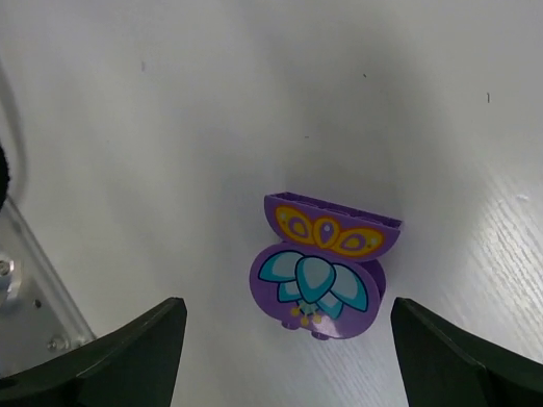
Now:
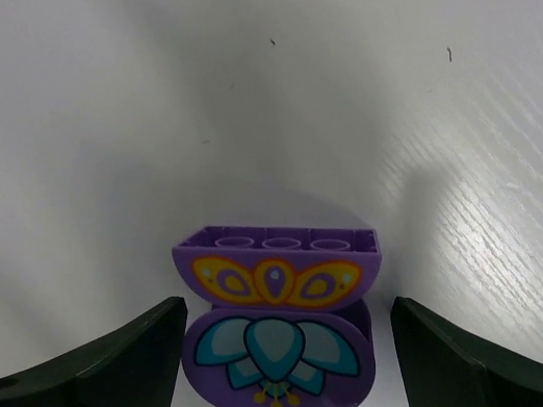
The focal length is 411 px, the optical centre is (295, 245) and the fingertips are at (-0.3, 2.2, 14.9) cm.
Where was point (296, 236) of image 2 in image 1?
[347, 211]
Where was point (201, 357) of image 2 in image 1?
[263, 274]
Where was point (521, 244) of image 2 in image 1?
[526, 242]
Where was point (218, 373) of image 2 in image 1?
[272, 287]
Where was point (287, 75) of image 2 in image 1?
[371, 98]
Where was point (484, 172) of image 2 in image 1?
[504, 184]
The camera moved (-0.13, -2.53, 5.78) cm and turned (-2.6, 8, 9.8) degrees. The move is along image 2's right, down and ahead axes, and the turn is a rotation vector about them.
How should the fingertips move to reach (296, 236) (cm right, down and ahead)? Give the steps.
Same point in image 1: (347, 211)
Lens distortion: small
With the camera's turn undone = (347, 211) rotated by (2.6, -8, -9.8) degrees = (282, 189)
Disparity in y = 189 − 236 = -47 px
Pixels from centre = 189 − 245 = -56 px
Depth = (focal length × move down − pixels from centre × move ahead) / disparity = (411 × (-2.53) − (-56) × 5.78) / (-47) = (-1039.83 − (-323.68)) / (-47) = -716.15 / (-47) = 15.2 cm
Right of the camera = (x − centre x) × depth / focal length = (296 − 295) × 15.2 / 411 = 0.0 cm
Down from the camera = (y − centre y) × depth / focal length = (236 − 245) × 15.2 / 411 = -0.3 cm
From the fingertips = (right, down, depth) − fingertips = (0.0, -0.3, 15.2) − (-0.3, 2.2, 14.9) = (0.3, -2.5, 0.3) cm
Between the fingers? no
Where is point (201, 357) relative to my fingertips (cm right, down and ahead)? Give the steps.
Same point in image 1: (263, 274)
Lens distortion: small
With the camera's turn undone = (263, 274) rotated by (2.6, -8, -9.8) degrees = (209, 266)
Disparity in y = 266 − 357 = -91 px
Pixels from centre = 266 − 245 = 21 px
Depth = (focal length × move down − pixels from centre × move ahead) / disparity = (411 × (-2.53) − 21 × 5.78) / (-91) = (-1039.83 − 121.38) / (-91) = -1161.21 / (-91) = 12.8 cm
Right of the camera = (x − centre x) × depth / focal length = (201 − 295) × 12.8 / 411 = -2.9 cm
Down from the camera = (y − centre y) × depth / focal length = (357 − 245) × 12.8 / 411 = 3.5 cm
From the fingertips = (right, down, depth) − fingertips = (-2.9, 3.5, 12.8) − (-0.3, 2.2, 14.9) = (-2.6, 1.3, -2.1) cm
Between the fingers? maybe
